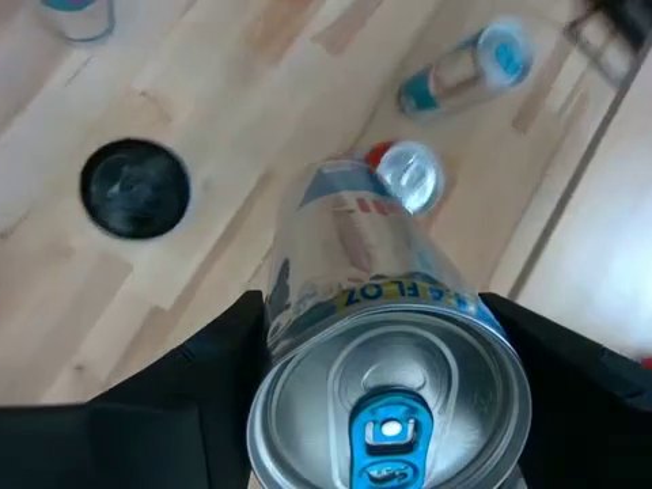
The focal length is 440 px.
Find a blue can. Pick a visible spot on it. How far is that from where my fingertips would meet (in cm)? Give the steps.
Where the fingertips would meet: pixel (388, 315), depth ≈ 10.9 cm
Blue can: pixel (375, 355), depth ≈ 8.0 cm
Ahead = object depth − fingertip depth = 8.0 − 10.9 = -2.9 cm
Right of the fingertips ≈ -0.5 cm
Down from the fingertips ≈ 0.2 cm
Straight-line distance = √(ahead² + right² + down²) = √((-2.9)² + (-0.5)² + 0.2²) = 2.9 cm
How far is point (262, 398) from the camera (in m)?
0.08
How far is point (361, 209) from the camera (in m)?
0.12
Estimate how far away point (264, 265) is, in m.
0.41
